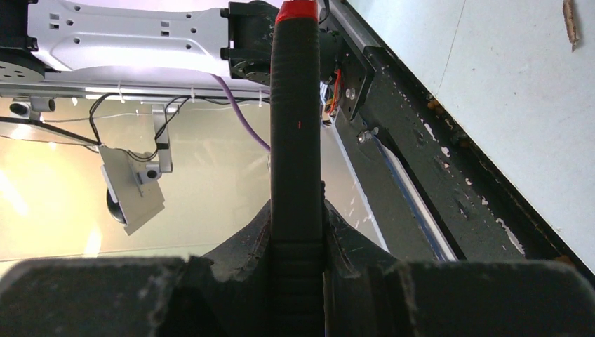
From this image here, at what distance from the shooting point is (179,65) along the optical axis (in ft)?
1.15

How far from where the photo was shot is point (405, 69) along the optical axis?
11.07 inches

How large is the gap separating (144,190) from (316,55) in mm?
832

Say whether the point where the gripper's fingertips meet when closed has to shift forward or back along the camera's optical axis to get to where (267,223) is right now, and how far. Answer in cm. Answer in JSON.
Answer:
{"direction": "back", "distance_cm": 4.0}

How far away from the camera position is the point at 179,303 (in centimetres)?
4.0

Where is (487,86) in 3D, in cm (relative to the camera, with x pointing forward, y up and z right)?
(19.2, 5.3, 12.0)

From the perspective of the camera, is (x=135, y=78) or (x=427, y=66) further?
(x=135, y=78)

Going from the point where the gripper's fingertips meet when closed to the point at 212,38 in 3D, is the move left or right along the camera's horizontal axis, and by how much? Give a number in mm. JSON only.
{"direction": "left", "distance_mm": 95}

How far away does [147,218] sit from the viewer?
29.77 inches

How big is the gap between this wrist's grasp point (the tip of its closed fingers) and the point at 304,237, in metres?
0.05

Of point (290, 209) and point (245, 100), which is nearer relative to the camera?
point (290, 209)

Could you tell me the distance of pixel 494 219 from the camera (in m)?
0.19

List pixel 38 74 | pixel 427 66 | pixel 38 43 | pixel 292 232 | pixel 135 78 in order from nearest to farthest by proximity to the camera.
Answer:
pixel 292 232, pixel 427 66, pixel 38 43, pixel 38 74, pixel 135 78

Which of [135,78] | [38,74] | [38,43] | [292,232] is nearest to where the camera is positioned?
[292,232]

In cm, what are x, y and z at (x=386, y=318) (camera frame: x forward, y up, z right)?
(4.5, -2.2, 1.3)

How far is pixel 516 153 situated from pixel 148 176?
2.718ft

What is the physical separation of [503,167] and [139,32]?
35.2cm

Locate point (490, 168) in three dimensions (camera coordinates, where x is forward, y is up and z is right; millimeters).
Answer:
(199, 0, 126)

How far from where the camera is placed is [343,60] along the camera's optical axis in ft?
1.23

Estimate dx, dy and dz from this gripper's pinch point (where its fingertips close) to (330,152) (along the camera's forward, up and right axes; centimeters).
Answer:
(30.8, 4.3, 4.6)

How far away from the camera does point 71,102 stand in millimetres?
700

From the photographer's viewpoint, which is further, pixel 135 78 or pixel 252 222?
pixel 135 78

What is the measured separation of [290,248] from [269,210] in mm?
31

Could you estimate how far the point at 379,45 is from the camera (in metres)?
0.32

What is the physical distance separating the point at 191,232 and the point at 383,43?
1.02 m

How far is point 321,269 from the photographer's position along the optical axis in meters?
0.10

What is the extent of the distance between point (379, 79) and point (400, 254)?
0.578ft
